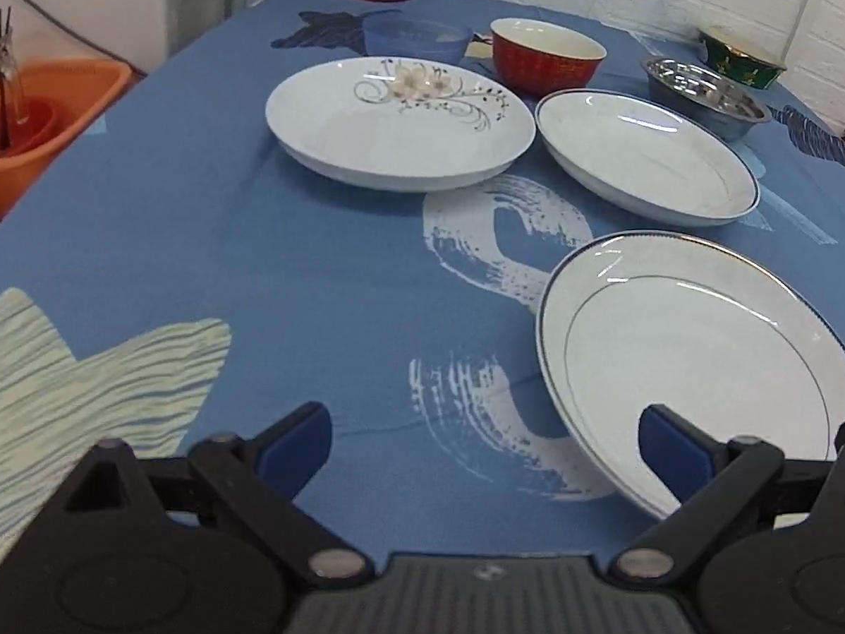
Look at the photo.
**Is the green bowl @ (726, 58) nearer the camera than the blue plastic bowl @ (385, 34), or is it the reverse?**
blue plastic bowl

